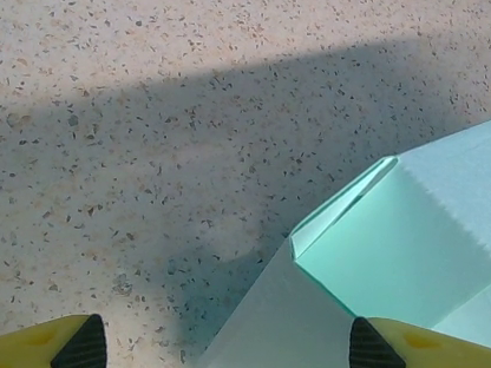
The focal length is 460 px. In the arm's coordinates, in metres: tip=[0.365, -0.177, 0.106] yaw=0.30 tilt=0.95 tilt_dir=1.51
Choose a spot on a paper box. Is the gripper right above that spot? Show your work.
Paper box: at (446, 218)
Where the gripper would land: (117, 349)
Gap right in the image ≈ 0.055 m
Gap up in the image ≈ 0.030 m
Image right, in the arm's axes = (cos(yaw), sin(yaw)) = (cos(0.30), sin(0.30)) = (0.955, 0.296)
Image up, in the arm's axes = (-sin(yaw), cos(yaw)) = (-0.296, 0.955)
Move = gap right * image right + gap up * image up = 0.055 * (0.955, 0.296) + 0.030 * (-0.296, 0.955) = (0.044, 0.045) m
Target = tip + move = (0.365, -0.177) + (0.044, 0.045) = (0.409, -0.132) m
Length of the move = sqrt(0.044^2 + 0.045^2) = 0.063 m
Lined up (within 0.02 m)? 0.063 >= 0.02, so no
